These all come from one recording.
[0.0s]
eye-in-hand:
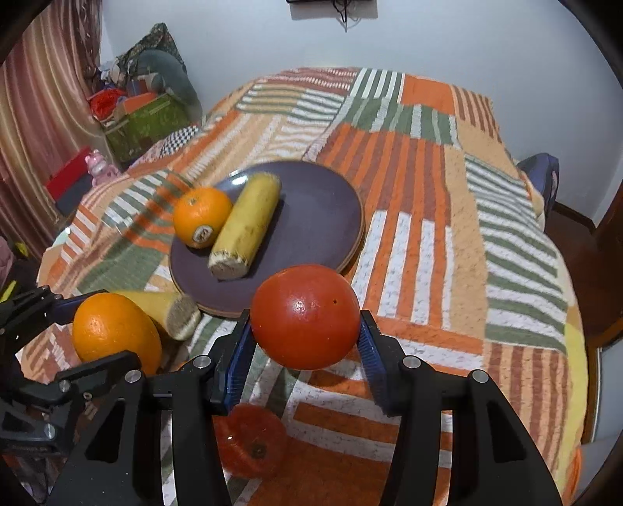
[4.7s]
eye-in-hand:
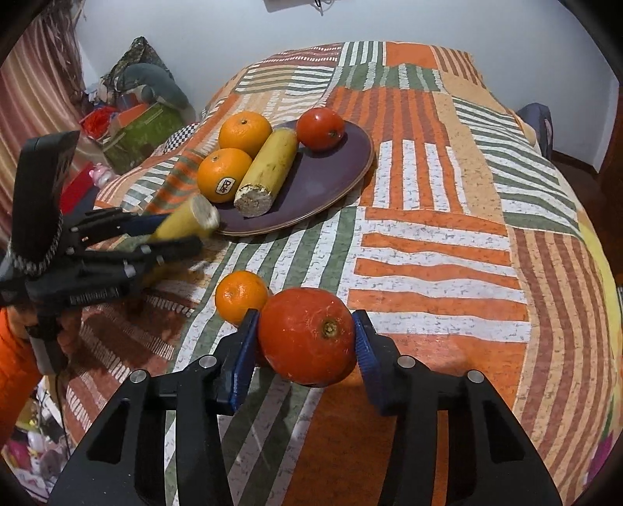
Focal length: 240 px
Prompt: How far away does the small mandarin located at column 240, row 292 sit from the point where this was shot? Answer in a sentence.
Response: In this image, the depth of the small mandarin located at column 240, row 292 is roughly 5.3 inches.

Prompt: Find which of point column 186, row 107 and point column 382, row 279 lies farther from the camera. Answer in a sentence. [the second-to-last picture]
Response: Looking at point column 186, row 107 and point column 382, row 279, the one further back is point column 186, row 107.

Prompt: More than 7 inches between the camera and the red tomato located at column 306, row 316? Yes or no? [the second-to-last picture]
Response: No.

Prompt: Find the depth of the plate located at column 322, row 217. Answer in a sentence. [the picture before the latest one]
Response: Judging by eye, the plate located at column 322, row 217 is 8.6 inches from the camera.

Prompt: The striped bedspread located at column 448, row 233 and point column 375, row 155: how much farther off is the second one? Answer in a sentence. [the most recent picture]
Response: With the striped bedspread located at column 448, row 233 set to zero depth, point column 375, row 155 sits at 2.7 inches.

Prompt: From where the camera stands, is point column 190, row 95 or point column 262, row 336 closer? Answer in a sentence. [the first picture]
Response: Of point column 190, row 95 and point column 262, row 336, nearest the camera position is point column 262, row 336.

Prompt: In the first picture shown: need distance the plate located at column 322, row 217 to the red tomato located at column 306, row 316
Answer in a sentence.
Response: The 3D distance between the plate located at column 322, row 217 and the red tomato located at column 306, row 316 comes to 5.6 inches.

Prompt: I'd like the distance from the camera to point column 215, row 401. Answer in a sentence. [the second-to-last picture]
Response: Judging by eye, point column 215, row 401 is 2.4 inches from the camera.

